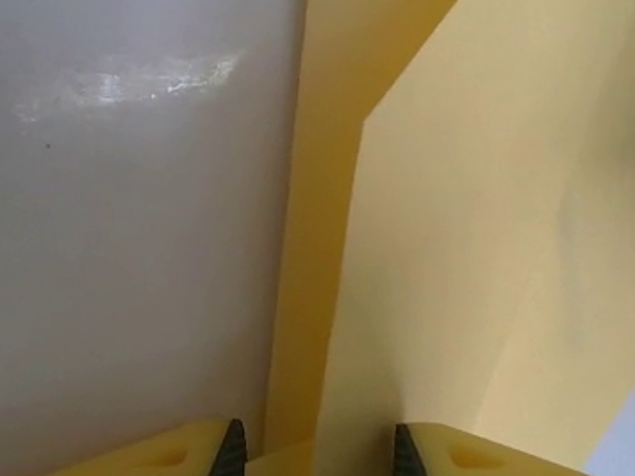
(1) Where along the depth axis is pixel 325,241, counting from the camera, in cm? Spell it out.
Solution: Ten centimetres.
(2) Could you estimate how far pixel 140,255 is from the camera, in cm? Spell it out.
Solution: Eight centimetres.
(3) Check: pixel 229,72 nearer than 10 centimetres to camera? Write 1 for yes and 0 for no.
Solution: 1
(4) How far into the scene is pixel 334,471, counting from the camera, in cm? Spell it out.
Solution: Nine centimetres.
